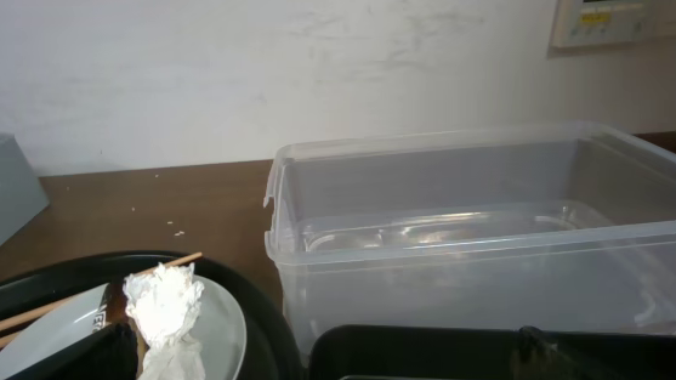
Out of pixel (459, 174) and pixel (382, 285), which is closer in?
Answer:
pixel (382, 285)
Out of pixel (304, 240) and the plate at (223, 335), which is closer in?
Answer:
the plate at (223, 335)
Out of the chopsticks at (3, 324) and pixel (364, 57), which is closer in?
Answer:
the chopsticks at (3, 324)
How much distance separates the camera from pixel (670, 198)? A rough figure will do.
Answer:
327 mm
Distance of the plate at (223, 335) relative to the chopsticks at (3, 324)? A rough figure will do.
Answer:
193 mm
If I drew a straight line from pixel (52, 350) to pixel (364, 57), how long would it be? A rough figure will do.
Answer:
488 mm
